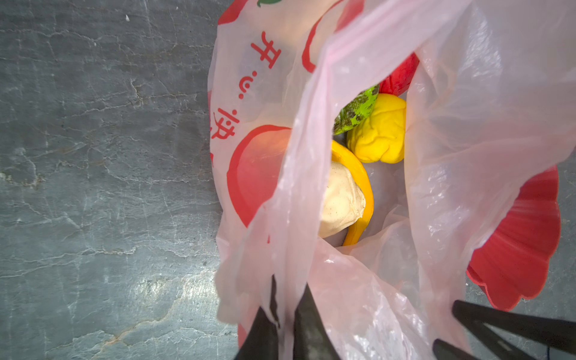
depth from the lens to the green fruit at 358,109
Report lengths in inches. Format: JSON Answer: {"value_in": 7.4}
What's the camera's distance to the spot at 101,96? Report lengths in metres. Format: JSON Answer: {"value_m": 0.162}
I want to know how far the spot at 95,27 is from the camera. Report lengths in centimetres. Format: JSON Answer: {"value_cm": 16.1}
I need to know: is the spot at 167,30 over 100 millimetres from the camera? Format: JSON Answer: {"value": true}
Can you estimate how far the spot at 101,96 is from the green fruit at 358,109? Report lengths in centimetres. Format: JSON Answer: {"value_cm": 21.8}
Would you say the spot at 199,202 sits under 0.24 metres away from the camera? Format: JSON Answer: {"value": true}
